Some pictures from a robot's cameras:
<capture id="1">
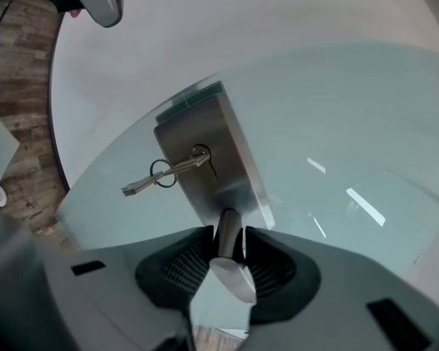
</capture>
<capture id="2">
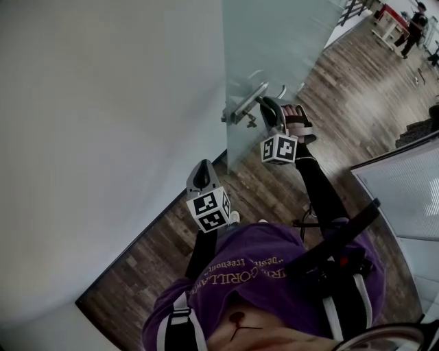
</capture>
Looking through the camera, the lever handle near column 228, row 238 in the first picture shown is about 10.2 cm away.
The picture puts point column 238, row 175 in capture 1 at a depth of 11.4 cm.
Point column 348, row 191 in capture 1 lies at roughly 13.3 cm from the camera.
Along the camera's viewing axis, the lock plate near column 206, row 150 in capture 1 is 11.2 cm out.
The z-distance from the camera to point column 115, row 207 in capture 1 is 20.4 cm.
